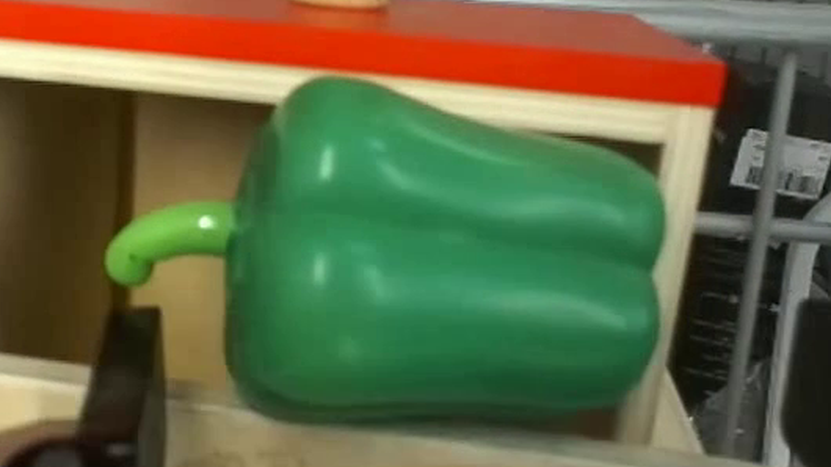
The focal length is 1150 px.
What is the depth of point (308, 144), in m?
0.143
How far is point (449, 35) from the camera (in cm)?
16.3
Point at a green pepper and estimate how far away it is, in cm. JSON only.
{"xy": [439, 240], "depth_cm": 14.4}
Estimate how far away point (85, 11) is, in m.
0.165
